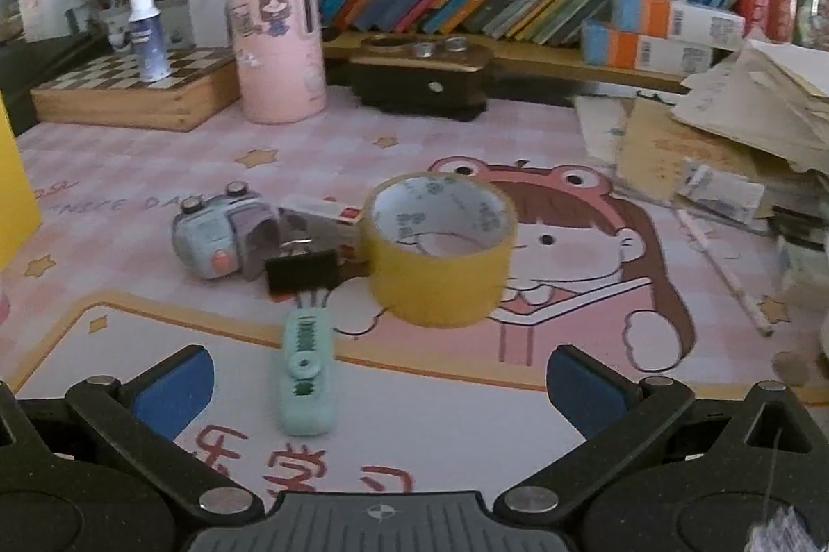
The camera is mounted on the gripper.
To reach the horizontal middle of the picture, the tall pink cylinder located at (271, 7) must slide right.
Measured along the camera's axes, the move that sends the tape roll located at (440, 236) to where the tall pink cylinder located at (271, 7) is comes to 13.3 centimetres to the left, 20.0 centimetres up and 9.9 centimetres forward.
